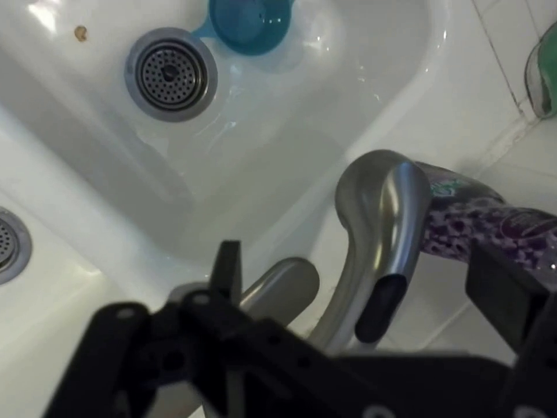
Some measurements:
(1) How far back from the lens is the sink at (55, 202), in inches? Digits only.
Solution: 15.2
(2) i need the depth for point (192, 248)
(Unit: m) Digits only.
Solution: 0.472
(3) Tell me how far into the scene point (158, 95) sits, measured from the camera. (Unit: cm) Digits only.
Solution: 54.4
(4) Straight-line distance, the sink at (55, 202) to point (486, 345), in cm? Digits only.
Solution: 38.7
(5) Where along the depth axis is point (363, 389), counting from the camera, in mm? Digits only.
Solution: 74
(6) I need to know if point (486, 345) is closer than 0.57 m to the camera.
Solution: yes
